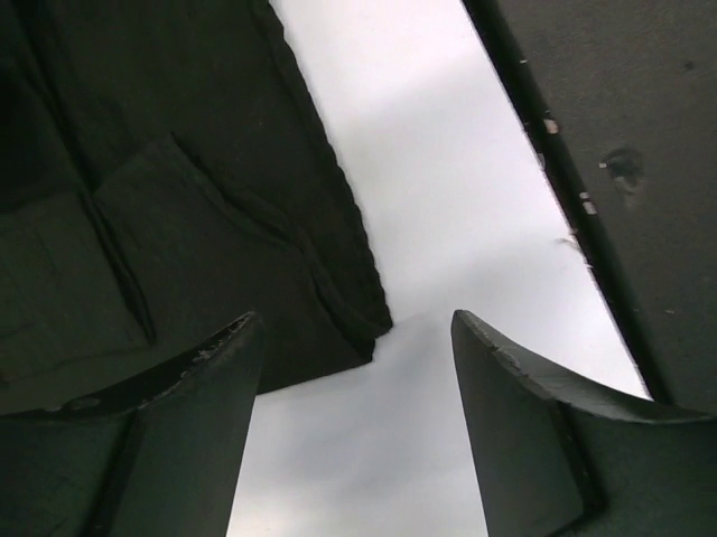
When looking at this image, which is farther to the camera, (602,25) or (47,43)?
(47,43)

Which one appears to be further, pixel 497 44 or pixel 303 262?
pixel 303 262

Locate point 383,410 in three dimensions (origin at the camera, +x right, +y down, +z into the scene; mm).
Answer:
(9, 56, 177)

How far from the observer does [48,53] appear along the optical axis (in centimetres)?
16.1

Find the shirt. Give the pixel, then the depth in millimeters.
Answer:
[168, 190], 166 millimeters

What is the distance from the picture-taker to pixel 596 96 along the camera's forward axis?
0.13 metres

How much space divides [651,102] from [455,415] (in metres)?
0.13

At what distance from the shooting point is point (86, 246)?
0.18 m

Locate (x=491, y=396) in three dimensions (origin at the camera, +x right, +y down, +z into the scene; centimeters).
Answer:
(3.2, 3.1, 10.7)

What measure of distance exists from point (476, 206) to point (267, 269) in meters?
0.08

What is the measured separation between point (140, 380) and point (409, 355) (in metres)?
0.10

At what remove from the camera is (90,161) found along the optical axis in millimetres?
170

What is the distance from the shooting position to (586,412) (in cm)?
6.6

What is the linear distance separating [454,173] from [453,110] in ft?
0.07

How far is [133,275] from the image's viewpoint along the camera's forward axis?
0.18 m

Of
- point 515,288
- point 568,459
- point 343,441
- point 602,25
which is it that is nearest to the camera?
point 568,459

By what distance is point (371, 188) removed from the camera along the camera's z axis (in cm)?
15.6

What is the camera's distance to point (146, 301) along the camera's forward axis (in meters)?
0.18
